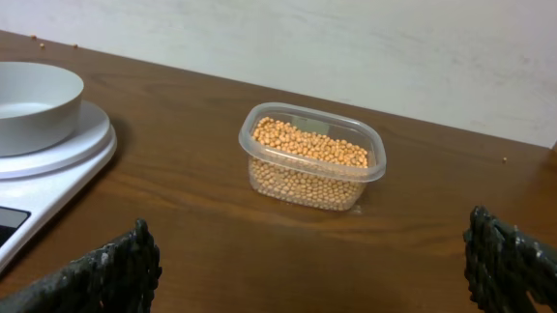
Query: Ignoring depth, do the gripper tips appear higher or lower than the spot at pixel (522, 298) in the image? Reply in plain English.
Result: The gripper tips are higher in the image.
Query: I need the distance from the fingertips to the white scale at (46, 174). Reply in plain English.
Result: The gap from the gripper tips to the white scale is around 31 cm.
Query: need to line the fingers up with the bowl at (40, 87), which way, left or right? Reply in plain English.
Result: The lateral correction needed for the bowl at (40, 87) is to the left.
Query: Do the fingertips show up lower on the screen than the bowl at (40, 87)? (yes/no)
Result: Yes.
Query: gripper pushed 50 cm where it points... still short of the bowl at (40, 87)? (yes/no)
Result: No
